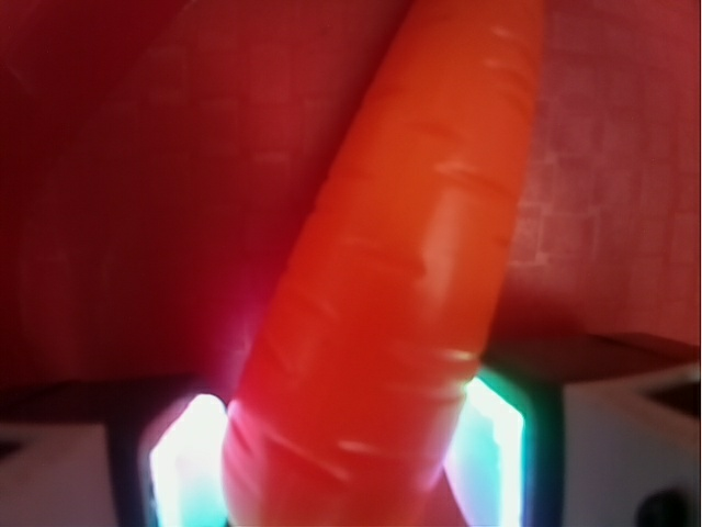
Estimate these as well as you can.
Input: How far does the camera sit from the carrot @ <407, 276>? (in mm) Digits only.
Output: 44
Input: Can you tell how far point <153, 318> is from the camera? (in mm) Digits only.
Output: 59
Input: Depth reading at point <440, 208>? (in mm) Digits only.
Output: 44
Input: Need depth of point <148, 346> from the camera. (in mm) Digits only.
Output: 60
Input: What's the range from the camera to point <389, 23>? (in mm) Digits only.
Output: 52
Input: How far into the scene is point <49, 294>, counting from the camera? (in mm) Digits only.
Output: 58
